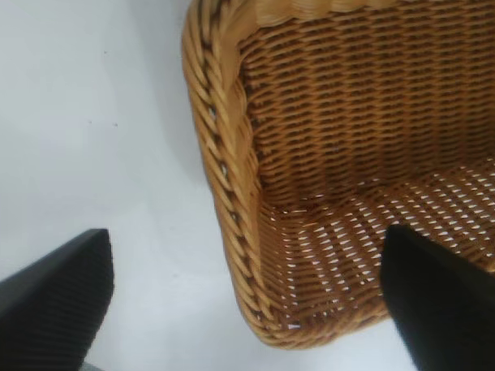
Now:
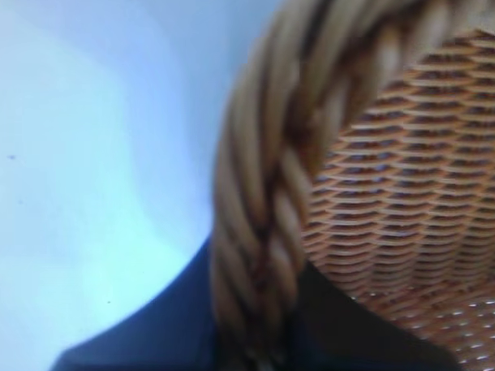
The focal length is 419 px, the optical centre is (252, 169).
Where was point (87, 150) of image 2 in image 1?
[152, 119]
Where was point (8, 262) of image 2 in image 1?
[104, 201]
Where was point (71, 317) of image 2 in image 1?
[143, 242]
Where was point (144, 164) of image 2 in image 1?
[186, 126]
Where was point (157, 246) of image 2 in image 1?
[197, 184]
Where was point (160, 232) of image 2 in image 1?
[198, 174]
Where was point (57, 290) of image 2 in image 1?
[133, 221]
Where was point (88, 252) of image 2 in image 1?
[153, 192]
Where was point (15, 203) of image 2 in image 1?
[109, 158]
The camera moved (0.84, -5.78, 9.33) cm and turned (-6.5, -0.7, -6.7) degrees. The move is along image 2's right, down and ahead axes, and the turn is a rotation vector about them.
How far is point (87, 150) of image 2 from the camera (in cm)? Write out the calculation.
Same point in image 1: (152, 119)
Lens distortion: small
With the camera's turn undone = (152, 119) rotated by (6.5, 0.7, 6.7) degrees = (165, 59)
Shift in y = 59 - 150 = -91 px
Pixels from centre = 59 - 169 = -110 px
Depth = (focal length * move down - pixels from centre * move ahead) / shift = (419 * (-5.78) - (-110) * 9.33) / (-91) = (-2421.82 - (-1026.3)) / (-91) = -1395.52 / (-91) = 15.3 cm
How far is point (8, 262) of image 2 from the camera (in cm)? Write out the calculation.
Same point in image 1: (104, 201)
Lens distortion: small
With the camera's turn undone = (104, 201) rotated by (6.5, 0.7, 6.7) degrees = (110, 136)
Shift in y = 136 - 262 = -126 px
Pixels from centre = 136 - 169 = -33 px
Depth = (focal length * move down - pixels from centre * move ahead) / shift = (419 * (-5.78) - (-33) * 9.33) / (-126) = (-2421.82 - (-307.89)) / (-126) = -2113.93 / (-126) = 16.8 cm
